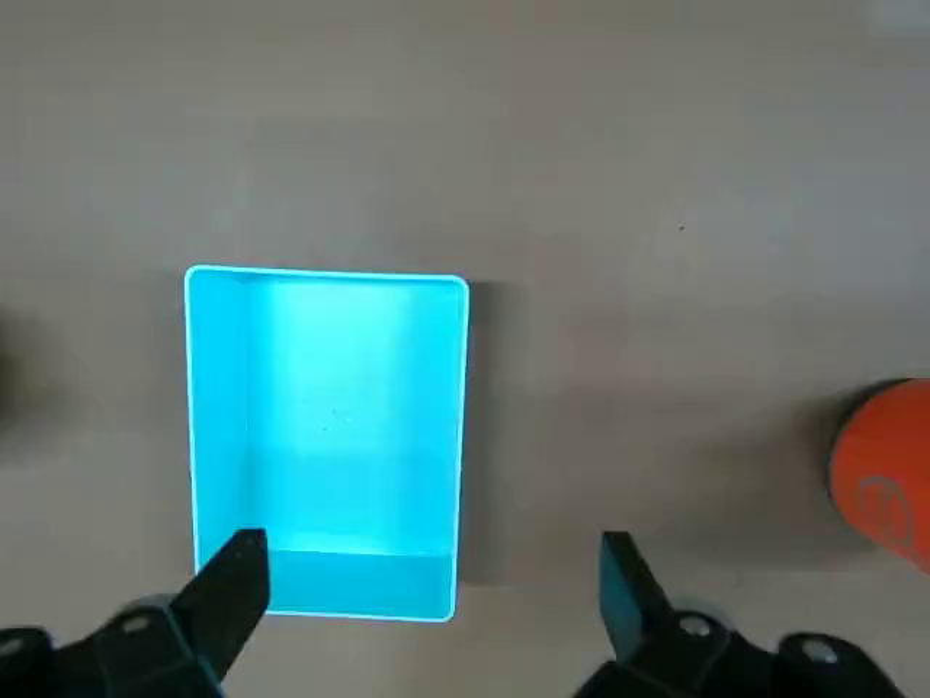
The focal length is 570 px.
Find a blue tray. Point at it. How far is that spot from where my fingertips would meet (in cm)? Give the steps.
Where the fingertips would meet: pixel (437, 540), depth ≈ 15.6 cm
Blue tray: pixel (327, 422), depth ≈ 59.4 cm
Ahead = object depth − fingertip depth = 59.4 − 15.6 = 43.8 cm
Right of the fingertips ≈ -13.9 cm
Down from the fingertips ≈ 1.8 cm
Distance = √(ahead² + right² + down²) = √(43.8² + (-13.9)² + 1.8²) = 46.0 cm
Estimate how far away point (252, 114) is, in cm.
54.3
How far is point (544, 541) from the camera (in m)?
0.616
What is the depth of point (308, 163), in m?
0.551
